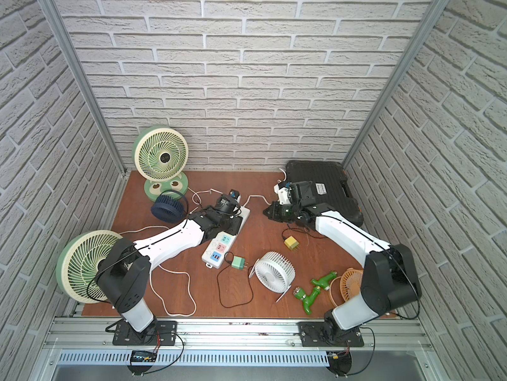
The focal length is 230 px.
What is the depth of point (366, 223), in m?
1.064
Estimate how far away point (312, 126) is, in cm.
106.4
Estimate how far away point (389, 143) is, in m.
0.916
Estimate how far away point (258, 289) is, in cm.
84.8
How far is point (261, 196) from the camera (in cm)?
110.3
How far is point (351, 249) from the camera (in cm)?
53.2
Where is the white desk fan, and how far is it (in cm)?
(274, 272), 76.7 cm
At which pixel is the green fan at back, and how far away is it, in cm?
(160, 152), 93.0 cm
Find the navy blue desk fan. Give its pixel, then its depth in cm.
(167, 208), 92.9 cm
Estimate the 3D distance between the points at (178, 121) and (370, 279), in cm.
90.7
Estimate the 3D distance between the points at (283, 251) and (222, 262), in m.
0.258
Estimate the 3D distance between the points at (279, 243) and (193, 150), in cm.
60.8
